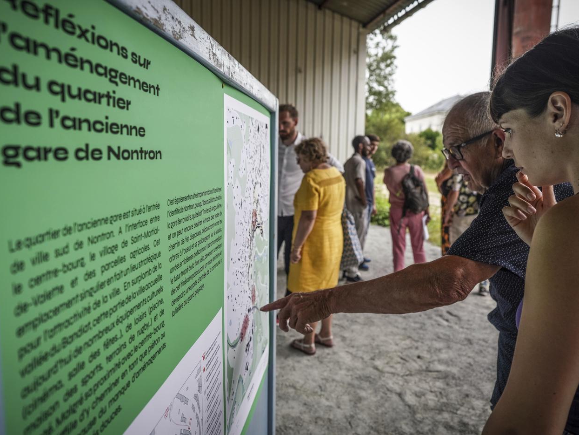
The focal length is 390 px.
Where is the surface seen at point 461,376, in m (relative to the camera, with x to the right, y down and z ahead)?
(1.26, 1.16, 2.82)

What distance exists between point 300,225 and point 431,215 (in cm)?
896

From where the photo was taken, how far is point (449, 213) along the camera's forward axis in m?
3.86

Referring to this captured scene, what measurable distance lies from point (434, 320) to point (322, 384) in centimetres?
158

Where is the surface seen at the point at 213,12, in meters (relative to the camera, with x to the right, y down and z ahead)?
(-1.26, -3.40, 6.43)

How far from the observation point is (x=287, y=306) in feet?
4.04

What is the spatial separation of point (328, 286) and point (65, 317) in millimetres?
2772

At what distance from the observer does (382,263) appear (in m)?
5.76

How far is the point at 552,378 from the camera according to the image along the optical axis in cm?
69

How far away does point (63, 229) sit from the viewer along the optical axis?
41 centimetres

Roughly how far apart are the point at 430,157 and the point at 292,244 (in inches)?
638

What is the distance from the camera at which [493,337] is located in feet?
11.2

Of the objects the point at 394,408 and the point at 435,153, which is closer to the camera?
the point at 394,408

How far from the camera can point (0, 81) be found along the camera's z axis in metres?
0.33

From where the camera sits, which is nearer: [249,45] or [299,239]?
[299,239]

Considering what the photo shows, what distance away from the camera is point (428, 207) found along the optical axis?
4631 millimetres

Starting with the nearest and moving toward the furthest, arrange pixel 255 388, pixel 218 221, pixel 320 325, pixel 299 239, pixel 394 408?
pixel 218 221 → pixel 255 388 → pixel 394 408 → pixel 299 239 → pixel 320 325

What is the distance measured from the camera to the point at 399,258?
15.5ft

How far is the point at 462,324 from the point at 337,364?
1.46m

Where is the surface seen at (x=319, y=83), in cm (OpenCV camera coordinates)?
(58, -259, 746)

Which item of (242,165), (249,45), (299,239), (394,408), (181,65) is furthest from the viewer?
(249,45)

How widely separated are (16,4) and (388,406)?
2725 millimetres

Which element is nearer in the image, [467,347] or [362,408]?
[362,408]
